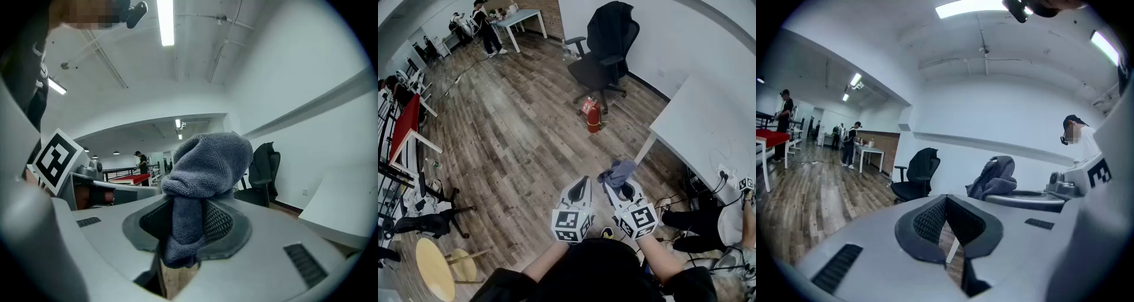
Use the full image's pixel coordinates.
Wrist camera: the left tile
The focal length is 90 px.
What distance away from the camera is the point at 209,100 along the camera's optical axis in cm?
214.0

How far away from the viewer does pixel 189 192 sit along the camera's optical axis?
0.260 ft

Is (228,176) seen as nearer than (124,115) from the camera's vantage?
Yes

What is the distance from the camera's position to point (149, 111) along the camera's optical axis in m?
2.025

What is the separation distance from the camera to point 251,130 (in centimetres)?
159.4

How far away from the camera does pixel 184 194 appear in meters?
0.082

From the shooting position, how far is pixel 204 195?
7.9 cm

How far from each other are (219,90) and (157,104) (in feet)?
5.721

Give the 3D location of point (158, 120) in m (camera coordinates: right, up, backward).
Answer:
(-0.742, 0.726, -2.150)

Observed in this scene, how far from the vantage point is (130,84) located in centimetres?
204.4

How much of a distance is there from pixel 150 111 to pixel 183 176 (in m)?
2.356

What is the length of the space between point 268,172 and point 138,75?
3486 mm

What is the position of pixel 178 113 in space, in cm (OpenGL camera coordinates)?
(-23.3, 84.5, -205.8)

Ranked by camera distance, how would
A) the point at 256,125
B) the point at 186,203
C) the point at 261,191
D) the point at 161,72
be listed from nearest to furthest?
the point at 186,203
the point at 261,191
the point at 256,125
the point at 161,72

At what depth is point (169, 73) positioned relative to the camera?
1.969 metres

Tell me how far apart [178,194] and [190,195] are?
0.045ft

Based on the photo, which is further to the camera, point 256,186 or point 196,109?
point 196,109
